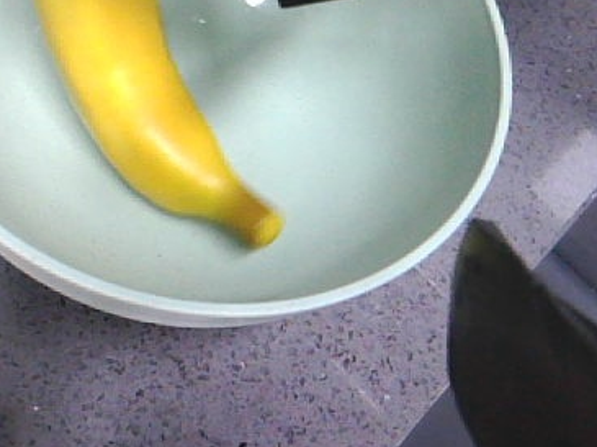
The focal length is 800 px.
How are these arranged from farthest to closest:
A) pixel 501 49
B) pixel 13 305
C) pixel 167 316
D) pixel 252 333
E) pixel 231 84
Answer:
1. pixel 231 84
2. pixel 252 333
3. pixel 13 305
4. pixel 501 49
5. pixel 167 316

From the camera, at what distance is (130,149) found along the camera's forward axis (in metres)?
0.26

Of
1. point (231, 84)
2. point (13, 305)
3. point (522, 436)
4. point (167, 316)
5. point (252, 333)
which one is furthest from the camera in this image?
point (231, 84)

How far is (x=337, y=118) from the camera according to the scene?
0.31m

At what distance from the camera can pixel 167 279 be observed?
0.876 ft

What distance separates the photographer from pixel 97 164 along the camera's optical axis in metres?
0.29

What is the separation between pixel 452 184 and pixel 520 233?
4.56 inches

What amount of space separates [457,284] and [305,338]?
7.33 inches

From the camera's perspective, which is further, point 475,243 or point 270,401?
point 270,401

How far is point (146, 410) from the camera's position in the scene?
0.28 meters

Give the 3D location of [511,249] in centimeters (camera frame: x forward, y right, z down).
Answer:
(10.5, 2.7, 0.3)

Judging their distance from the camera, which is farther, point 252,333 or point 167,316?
point 252,333

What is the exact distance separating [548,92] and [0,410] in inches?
10.88

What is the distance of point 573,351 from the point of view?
0.09 metres

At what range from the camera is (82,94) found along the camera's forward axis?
0.853ft

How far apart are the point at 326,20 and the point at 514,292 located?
0.23 meters

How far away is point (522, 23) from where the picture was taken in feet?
1.32

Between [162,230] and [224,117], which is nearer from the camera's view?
[162,230]

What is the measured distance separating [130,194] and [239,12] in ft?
0.30

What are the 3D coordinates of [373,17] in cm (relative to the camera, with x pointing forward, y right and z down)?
(30.0, 2.9, -7.8)

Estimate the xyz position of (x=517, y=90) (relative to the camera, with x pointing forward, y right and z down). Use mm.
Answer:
(382, 103, -62)

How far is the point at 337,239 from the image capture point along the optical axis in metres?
0.27

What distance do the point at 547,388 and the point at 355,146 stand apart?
0.681ft
